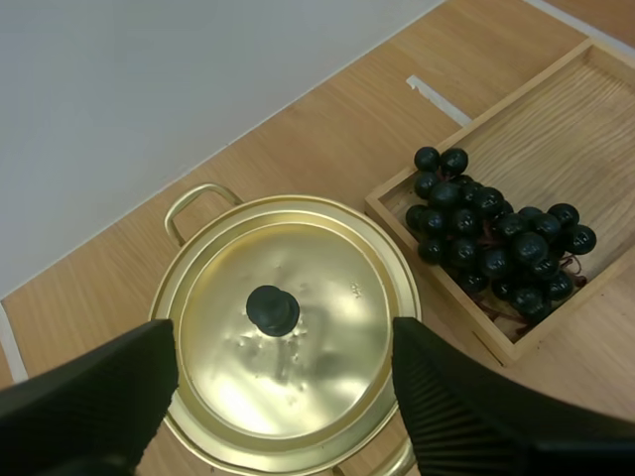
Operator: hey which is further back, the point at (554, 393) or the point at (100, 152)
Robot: the point at (100, 152)
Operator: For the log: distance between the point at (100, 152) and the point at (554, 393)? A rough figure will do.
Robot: about 38 cm
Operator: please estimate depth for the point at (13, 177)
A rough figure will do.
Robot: about 28 cm
